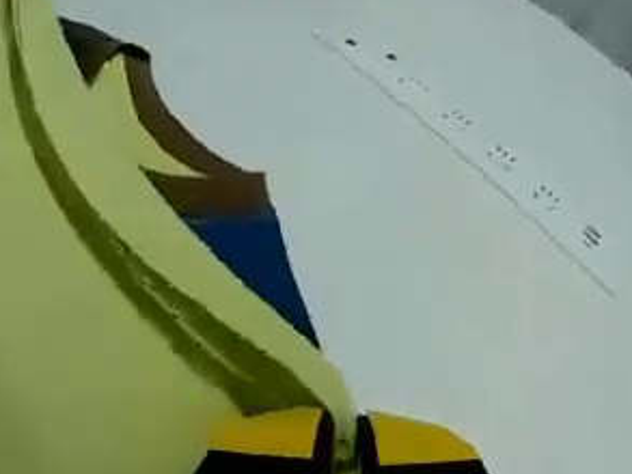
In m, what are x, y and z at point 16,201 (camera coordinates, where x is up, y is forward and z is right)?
(0.012, 0.148, -0.116)

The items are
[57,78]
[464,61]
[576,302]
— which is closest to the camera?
[57,78]

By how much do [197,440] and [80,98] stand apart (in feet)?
0.508

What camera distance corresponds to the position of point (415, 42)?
0.371 m

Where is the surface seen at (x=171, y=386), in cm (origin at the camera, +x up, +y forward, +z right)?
(-4.7, 13.3, -4.5)

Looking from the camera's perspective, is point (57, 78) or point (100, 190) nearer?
point (100, 190)

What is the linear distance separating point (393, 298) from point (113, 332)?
114 millimetres

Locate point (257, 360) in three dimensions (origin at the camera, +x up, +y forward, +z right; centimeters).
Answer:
(-3.8, 13.6, -1.8)

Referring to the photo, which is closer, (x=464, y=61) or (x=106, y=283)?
(x=106, y=283)

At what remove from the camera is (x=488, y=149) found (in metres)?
0.292

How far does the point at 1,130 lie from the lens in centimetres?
16.3

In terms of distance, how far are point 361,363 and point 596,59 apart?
27.75 inches

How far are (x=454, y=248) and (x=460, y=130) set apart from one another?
4.44 inches

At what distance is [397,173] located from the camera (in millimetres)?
245

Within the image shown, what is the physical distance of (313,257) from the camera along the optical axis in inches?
7.61

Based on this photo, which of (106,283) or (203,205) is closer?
(106,283)

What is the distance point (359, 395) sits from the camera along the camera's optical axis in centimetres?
16.0

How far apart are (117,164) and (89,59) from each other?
99 millimetres

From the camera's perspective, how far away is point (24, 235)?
0.466 feet

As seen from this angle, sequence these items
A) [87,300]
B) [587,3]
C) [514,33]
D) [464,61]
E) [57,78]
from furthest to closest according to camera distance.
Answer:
[587,3]
[514,33]
[464,61]
[57,78]
[87,300]

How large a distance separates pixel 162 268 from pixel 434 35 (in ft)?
1.188

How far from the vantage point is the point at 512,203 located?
0.262 metres

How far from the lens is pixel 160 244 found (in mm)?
151
